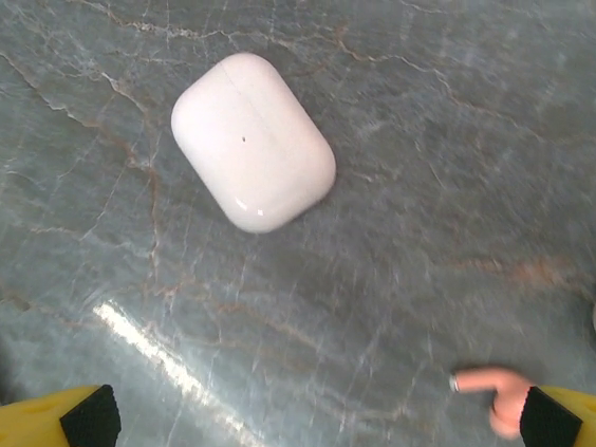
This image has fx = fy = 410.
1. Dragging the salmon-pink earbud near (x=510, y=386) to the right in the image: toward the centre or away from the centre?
away from the centre
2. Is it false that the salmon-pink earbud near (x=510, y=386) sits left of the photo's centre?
yes
